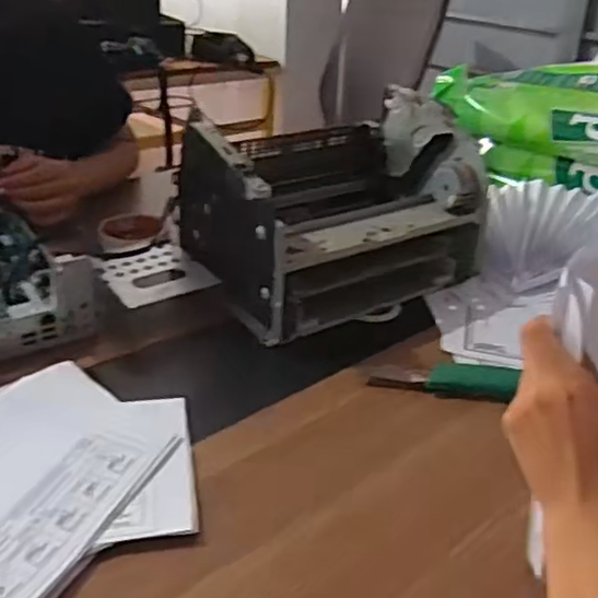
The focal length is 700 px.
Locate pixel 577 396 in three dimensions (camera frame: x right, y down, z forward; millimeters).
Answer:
(156, 54, 391)

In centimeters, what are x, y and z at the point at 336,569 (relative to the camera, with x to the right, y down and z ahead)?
(2.5, 18.1, 48.1)

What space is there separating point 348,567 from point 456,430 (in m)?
0.163

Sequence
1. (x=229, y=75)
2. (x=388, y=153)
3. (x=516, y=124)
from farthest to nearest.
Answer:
(x=229, y=75), (x=516, y=124), (x=388, y=153)

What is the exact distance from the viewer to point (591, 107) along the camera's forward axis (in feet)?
3.239

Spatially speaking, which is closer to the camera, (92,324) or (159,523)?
(159,523)

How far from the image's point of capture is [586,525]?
14.85 inches

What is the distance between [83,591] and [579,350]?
334 mm

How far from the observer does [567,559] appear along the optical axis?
0.371 m

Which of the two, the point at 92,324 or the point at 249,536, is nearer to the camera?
the point at 249,536

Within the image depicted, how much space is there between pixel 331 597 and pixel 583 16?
6.163ft

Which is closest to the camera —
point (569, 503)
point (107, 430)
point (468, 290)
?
point (569, 503)

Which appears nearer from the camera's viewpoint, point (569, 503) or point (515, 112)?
point (569, 503)

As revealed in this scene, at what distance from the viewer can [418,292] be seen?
825mm

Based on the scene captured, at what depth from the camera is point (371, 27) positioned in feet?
8.312

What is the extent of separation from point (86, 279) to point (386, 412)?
0.318m

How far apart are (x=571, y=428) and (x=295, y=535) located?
0.694 ft

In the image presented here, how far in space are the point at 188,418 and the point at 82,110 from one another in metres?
1.519

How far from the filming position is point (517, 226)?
0.886 metres

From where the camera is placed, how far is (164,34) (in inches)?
87.45

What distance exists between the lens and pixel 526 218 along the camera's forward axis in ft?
2.938

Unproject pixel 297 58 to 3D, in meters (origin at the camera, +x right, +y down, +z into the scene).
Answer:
(-0.003, -0.780, 2.224)

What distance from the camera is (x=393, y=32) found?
8.213 feet
